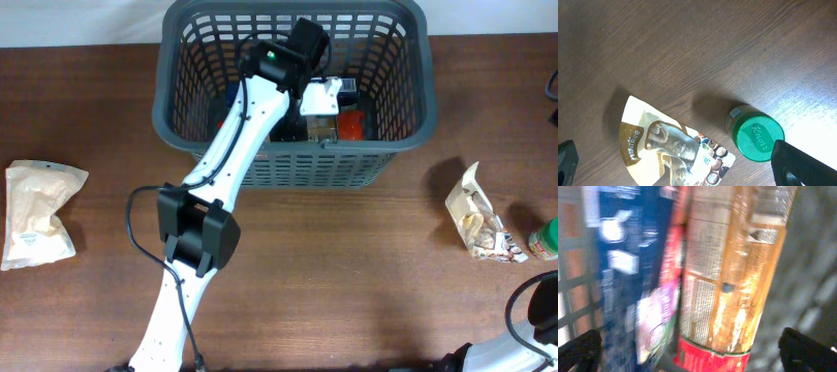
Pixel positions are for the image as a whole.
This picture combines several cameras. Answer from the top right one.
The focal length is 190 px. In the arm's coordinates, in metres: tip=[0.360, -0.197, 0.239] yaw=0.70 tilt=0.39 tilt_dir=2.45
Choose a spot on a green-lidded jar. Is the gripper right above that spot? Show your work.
Green-lidded jar: pixel (757, 135)
Going straight down, the gripper lands at: (686, 94)
Error right in the image ≈ 0.099 m
Error up in the image ≈ -0.045 m
Image right, in the arm's axes = (cos(yaw), sin(yaw)) = (cos(0.70), sin(0.70)) = (0.765, 0.644)
Image up, in the arm's axes = (-sin(yaw), cos(yaw)) = (-0.644, 0.765)
Move = error right × image right + error up × image up = 0.099 × (0.765, 0.644) + (-0.045) × (-0.644, 0.765) = (0.105, 0.029) m
Target = tip + move = (0.360, -0.197) + (0.105, 0.029) = (0.465, -0.168) m
Distance to move = √(0.105² + 0.029²) = 0.109 m
Lined up (within 0.02 m)? 0.109 ≥ 0.02, so no
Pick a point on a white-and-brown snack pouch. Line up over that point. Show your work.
White-and-brown snack pouch: pixel (666, 145)
Going straight down, the gripper lands at: (686, 94)
Error right in the image ≈ -0.032 m
Error up in the image ≈ -0.083 m
Image right, in the arm's axes = (cos(yaw), sin(yaw)) = (cos(0.70), sin(0.70)) = (0.765, 0.644)
Image up, in the arm's axes = (-sin(yaw), cos(yaw)) = (-0.644, 0.765)
Move = error right × image right + error up × image up = -0.032 × (0.765, 0.644) + (-0.083) × (-0.644, 0.765) = (0.029, -0.084) m
Target = tip + move = (0.360, -0.197) + (0.029, -0.084) = (0.389, -0.281) m
Distance to move = √(0.029² + (-0.084)²) = 0.089 m
Lined up before the move (within 0.02 m)? 0.089 ≥ 0.02, so no
